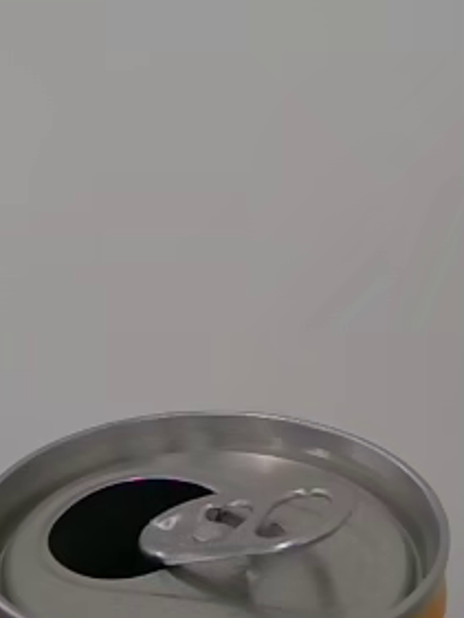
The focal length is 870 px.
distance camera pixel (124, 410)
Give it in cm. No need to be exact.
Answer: Around 30 centimeters
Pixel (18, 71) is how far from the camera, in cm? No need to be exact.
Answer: Around 27 centimeters
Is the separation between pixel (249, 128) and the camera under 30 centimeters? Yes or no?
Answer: Yes
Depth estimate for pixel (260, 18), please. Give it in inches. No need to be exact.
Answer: Around 9 inches
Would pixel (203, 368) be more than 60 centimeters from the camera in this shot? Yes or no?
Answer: No
